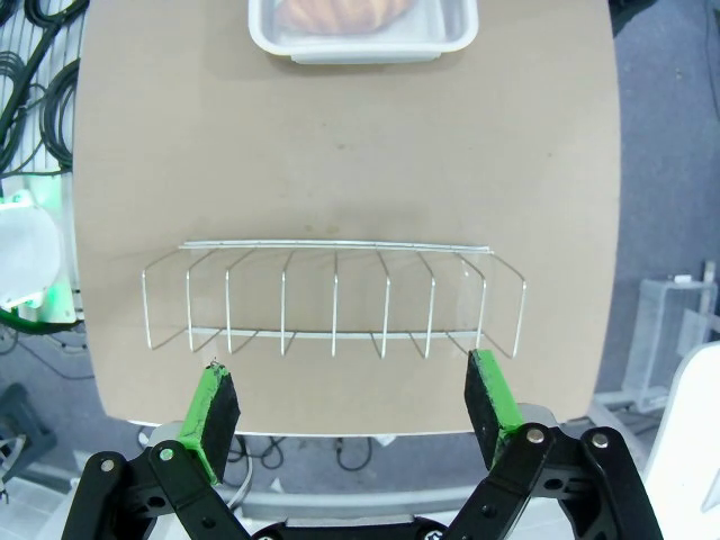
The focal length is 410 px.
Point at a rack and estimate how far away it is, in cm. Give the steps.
Position in the image: (419, 261)
Edges: (332, 356), (335, 241)
Span in the image = √((335 − 332)² + (356 − 241)²) = 115 px
Physical span ≈ 11.0 cm
Distance from the camera = focal length × physical span ÷ span in the image = 410 × 11.0 ÷ 115 = 39.2 cm
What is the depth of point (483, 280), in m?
0.39
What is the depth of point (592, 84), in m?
0.36
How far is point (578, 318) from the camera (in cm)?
40.5
